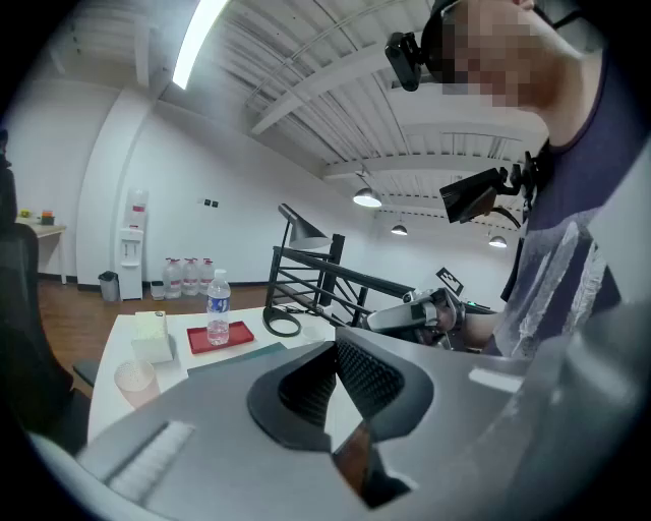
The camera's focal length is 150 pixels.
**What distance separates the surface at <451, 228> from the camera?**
approximately 3699 millimeters

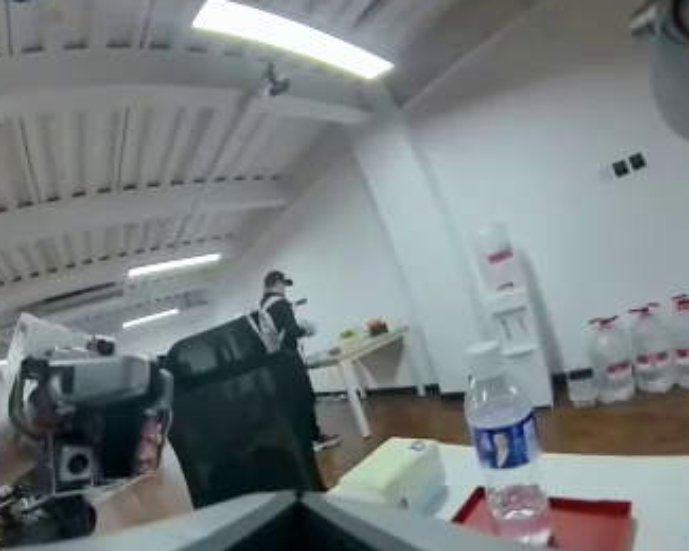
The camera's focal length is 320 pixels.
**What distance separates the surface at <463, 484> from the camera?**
approximately 406 millimeters

